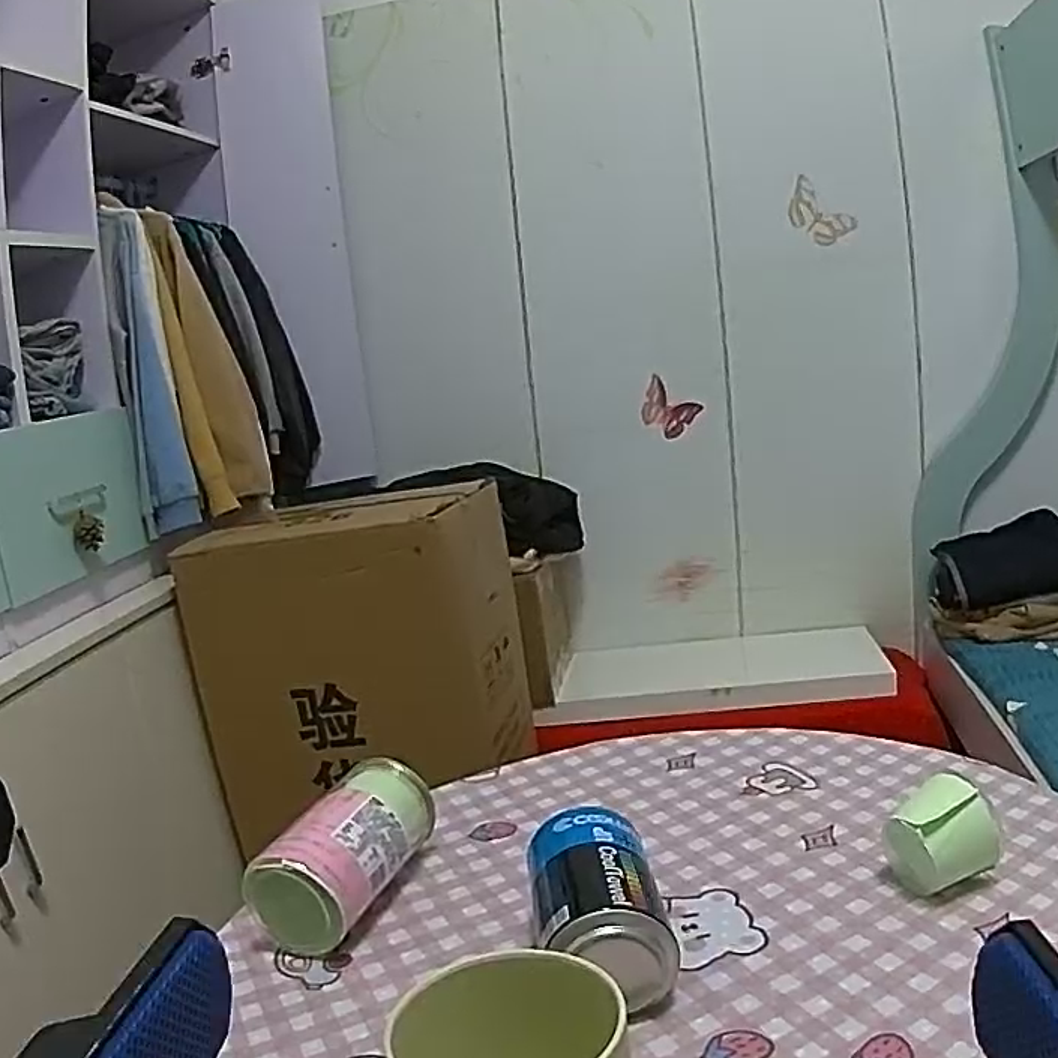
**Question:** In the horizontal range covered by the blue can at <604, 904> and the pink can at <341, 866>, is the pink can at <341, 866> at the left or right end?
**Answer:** left

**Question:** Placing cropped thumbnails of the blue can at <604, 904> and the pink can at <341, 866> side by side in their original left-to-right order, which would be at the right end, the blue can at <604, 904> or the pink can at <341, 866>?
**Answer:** the blue can

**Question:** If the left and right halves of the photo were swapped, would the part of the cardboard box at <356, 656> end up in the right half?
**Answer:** yes

